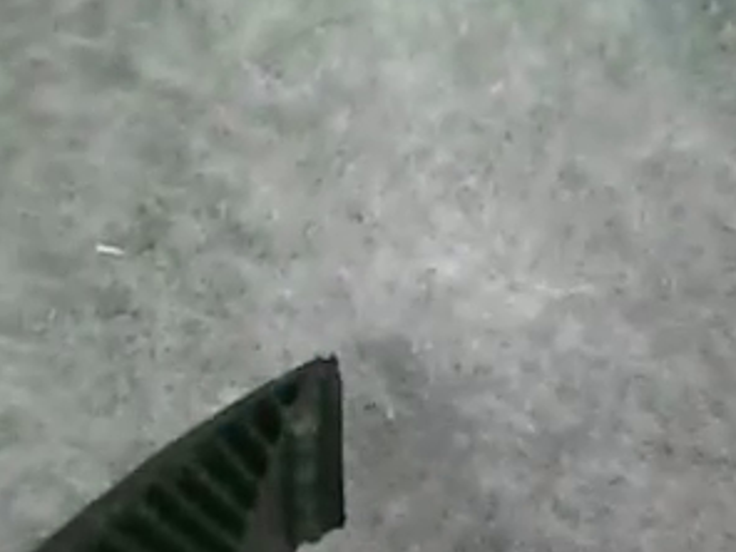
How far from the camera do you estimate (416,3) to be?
0.14 m

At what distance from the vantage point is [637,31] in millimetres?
148

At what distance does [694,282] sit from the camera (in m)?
0.15

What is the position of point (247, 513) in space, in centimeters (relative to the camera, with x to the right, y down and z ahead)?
(-1.1, 2.2, 10.7)

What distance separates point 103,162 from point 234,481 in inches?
1.81

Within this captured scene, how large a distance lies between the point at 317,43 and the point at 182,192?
2.5cm

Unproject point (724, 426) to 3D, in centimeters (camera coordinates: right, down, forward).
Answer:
(5.0, 2.1, 15.9)

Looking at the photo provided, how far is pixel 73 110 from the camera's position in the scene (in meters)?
0.14

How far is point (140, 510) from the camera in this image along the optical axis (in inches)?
4.09

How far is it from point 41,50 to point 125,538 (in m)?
0.06

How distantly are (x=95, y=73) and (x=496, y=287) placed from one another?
5.8cm

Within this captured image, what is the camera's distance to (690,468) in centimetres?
15.9

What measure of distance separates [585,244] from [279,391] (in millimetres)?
51

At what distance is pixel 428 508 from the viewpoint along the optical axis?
0.502 feet

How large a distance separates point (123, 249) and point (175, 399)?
0.066ft

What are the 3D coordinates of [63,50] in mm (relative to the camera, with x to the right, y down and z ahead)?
(-36, -27, 134)

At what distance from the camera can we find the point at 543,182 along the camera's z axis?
149 millimetres

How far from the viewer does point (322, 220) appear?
0.14 m
